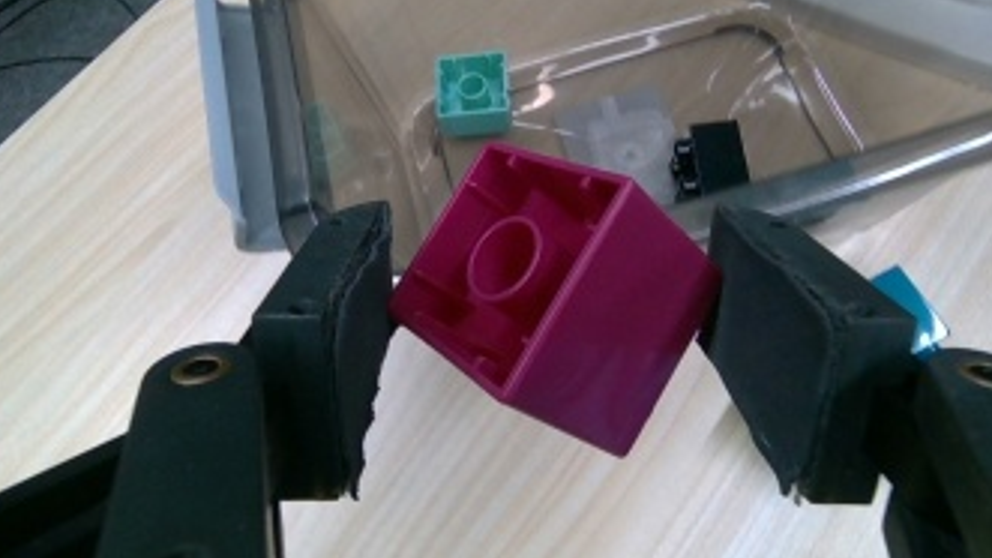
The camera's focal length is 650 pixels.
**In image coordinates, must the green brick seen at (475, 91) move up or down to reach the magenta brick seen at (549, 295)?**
down

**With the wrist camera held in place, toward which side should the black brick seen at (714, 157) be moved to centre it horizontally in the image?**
left

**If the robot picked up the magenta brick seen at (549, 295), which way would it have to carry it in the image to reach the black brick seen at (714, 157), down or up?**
up

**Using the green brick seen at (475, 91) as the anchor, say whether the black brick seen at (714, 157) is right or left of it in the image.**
right

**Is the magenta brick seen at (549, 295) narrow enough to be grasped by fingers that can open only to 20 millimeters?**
no

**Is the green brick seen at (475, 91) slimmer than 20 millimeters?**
no

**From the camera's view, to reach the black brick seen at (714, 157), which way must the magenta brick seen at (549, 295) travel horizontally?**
right

